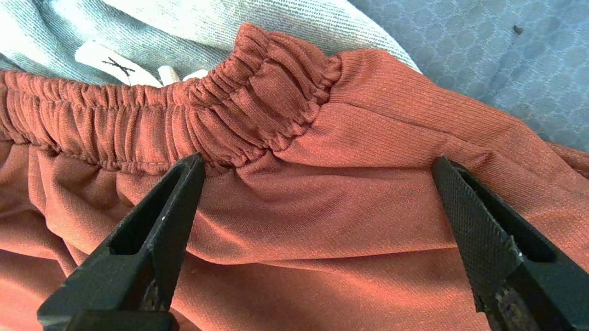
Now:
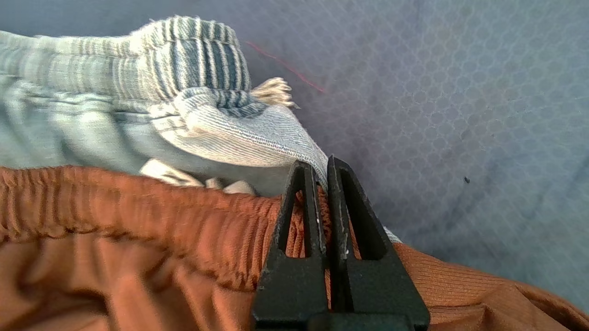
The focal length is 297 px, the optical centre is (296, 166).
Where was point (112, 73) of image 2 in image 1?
out of view
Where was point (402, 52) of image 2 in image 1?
out of view
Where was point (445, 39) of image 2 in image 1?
out of view
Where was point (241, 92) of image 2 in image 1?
out of view
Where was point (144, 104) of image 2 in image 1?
out of view
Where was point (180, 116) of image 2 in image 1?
out of view
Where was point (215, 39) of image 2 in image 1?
out of view
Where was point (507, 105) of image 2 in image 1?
out of view
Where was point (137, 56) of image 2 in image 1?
out of view
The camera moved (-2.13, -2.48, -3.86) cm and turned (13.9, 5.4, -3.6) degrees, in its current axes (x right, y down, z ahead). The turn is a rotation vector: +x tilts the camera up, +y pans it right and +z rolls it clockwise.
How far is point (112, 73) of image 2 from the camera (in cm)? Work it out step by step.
Match in image 1: out of view, so can't triangulate
Depth ~ 14.8 cm
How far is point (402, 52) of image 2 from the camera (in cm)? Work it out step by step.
Match in image 1: out of view, so can't triangulate
Depth ~ 16.6 cm
